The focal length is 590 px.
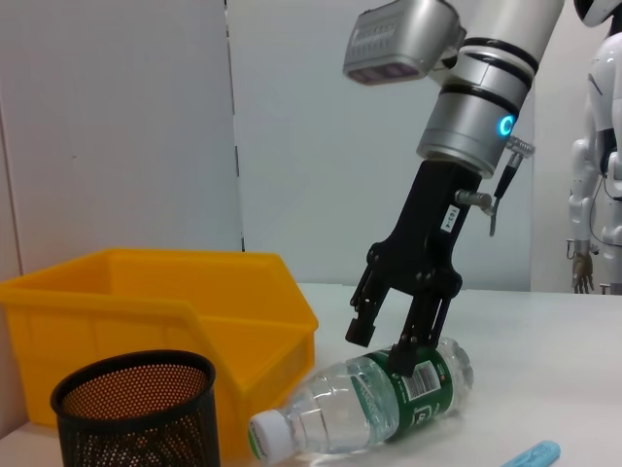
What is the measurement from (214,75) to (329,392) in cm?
52.5

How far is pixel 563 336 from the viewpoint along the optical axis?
2.004ft

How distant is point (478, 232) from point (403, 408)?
421 mm

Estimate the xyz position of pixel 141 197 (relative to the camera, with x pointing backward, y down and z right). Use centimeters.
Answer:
(-65.0, -4.3, -17.8)

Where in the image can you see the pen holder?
[135,409]

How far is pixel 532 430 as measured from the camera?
43.7cm

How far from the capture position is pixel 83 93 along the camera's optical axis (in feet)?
1.837

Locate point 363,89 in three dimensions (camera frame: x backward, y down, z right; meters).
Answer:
(-0.787, -0.195, 0.079)

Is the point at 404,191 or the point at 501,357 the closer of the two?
the point at 501,357

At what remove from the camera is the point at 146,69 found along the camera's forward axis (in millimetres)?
652

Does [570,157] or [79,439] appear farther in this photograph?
[570,157]

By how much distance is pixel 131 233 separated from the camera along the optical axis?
0.634m

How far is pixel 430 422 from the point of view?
0.456 m

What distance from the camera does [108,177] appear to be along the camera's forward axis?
23.50 inches

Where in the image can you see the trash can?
[194,310]

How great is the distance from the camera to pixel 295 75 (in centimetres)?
81.2

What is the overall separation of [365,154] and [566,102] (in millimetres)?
1806

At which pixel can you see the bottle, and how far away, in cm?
(374, 399), 40.7 cm

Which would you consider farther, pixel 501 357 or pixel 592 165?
pixel 592 165

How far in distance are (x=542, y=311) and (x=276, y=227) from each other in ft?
1.236
